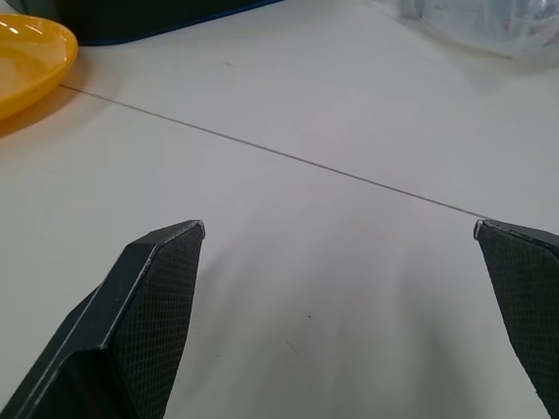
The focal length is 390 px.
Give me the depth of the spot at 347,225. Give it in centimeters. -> 17.5 centimeters
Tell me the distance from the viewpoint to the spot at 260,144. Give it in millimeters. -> 222 millimeters
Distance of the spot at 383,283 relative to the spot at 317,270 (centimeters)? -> 2.6 centimeters
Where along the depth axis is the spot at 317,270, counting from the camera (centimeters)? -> 15.3 centimeters
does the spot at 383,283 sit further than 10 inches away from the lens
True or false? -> false
